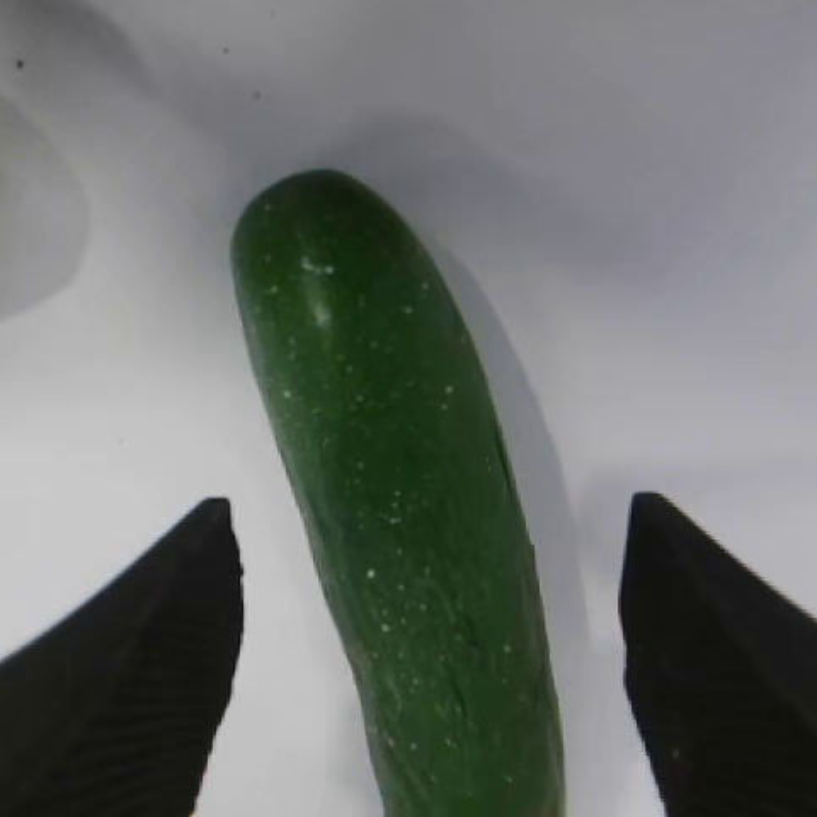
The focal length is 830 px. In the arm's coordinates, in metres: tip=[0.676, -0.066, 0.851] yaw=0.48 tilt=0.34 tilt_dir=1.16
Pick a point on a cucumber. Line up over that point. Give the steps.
Cucumber: pixel (400, 494)
Spot straight below the gripper: (391, 496)
Gap right in the image ≈ 0.001 m
Gap up in the image ≈ 0.000 m
Image right, in the arm's axes = (cos(yaw), sin(yaw)) = (cos(0.48), sin(0.48)) = (0.887, 0.462)
Image up, in the arm's axes = (-sin(yaw), cos(yaw)) = (-0.462, 0.887)
Move = gap right × image right + gap up × image up = 0.001 × (0.887, 0.462) + 0.000 × (-0.462, 0.887) = (0.001, 0.000) m
Target = tip + move = (0.676, -0.066) + (0.001, 0.000) = (0.677, -0.066) m
Distance to move = √(0.001² + 0.000²) = 0.001 m
Lined up to begin with (within 0.02 m)? 0.001 < 0.02, so yes
